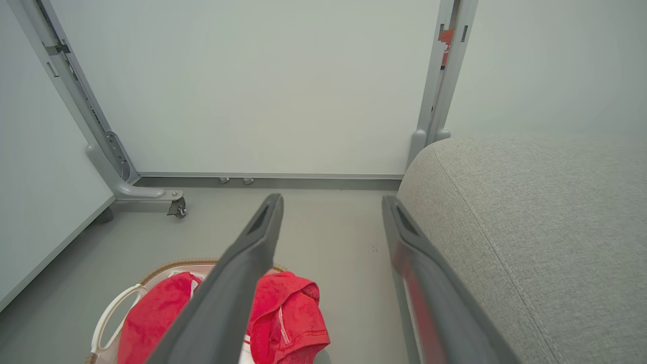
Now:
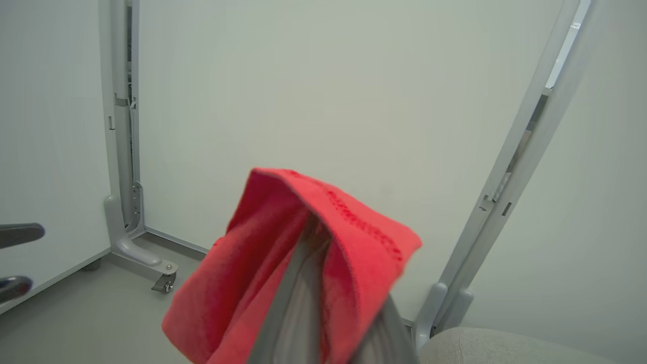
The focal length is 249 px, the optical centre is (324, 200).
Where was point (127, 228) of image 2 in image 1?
[122, 178]
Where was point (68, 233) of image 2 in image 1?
[69, 189]
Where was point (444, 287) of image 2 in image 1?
[422, 132]
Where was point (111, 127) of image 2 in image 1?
[55, 74]
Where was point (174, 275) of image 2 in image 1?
[182, 199]
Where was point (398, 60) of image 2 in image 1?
out of view
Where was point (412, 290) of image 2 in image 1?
[395, 147]
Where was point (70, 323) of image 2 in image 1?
[111, 262]
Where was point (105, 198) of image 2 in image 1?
[85, 148]
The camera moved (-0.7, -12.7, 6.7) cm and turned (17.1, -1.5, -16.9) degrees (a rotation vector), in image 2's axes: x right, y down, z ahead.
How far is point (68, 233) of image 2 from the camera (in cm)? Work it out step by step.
In image 1: (69, 189)
Lens distortion: too large to triangulate
Estimated depth ~ 63.7 cm
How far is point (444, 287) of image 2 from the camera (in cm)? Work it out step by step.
In image 1: (422, 132)
Lens distortion: small
Corrected for the turn = (422, 132) rotated by (-17.1, 1.5, 16.9) degrees = (432, 238)
Disparity in y = 238 - 287 = -49 px
Pixels from centre = 238 - 200 = 38 px
Depth = (focal length * move down - pixels from centre * move ahead) / disparity = (249 * (-12.7) - 38 * 6.7) / (-49) = (-3162.3 - 254.6) / (-49) = -3416.9 / (-49) = 69.7 cm
